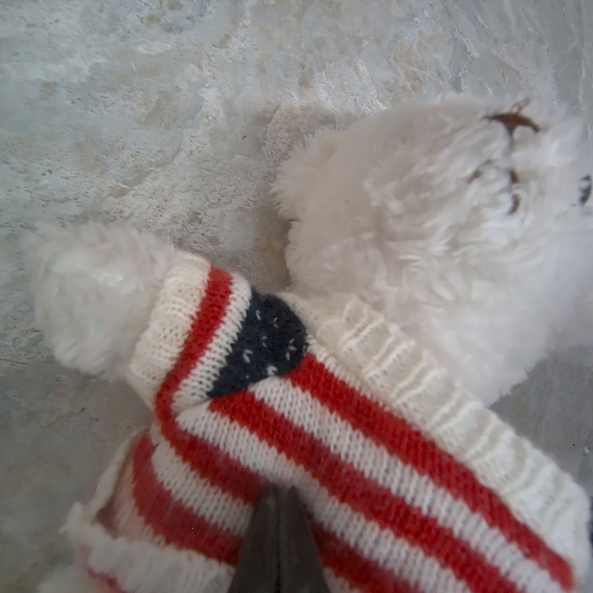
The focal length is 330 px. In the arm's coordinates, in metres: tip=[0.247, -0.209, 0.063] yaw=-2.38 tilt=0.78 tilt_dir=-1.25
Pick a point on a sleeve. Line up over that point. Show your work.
Sleeve: pixel (195, 331)
Going straight down, the gripper lands at: (220, 468)
Gap right in the picture ≈ -0.025 m
Gap up in the picture ≈ 0.045 m
Picture right, in the arm's axes = (cos(yaw), sin(yaw)) = (cos(-2.38), sin(-2.38)) = (-0.724, -0.690)
Picture up, in the arm's axes = (-sin(yaw), cos(yaw)) = (0.690, -0.724)
Move = gap right · picture right + gap up · picture up = -0.025 · (-0.724, -0.690) + 0.045 · (0.690, -0.724) = (0.049, -0.015) m
New position = tip + move = (0.247, -0.209) + (0.049, -0.015) = (0.296, -0.224) m
Distance to move = √(0.049² + (-0.015)²) = 0.051 m
Lined up already (within 0.02 m)? 0.051 ≥ 0.02, so no
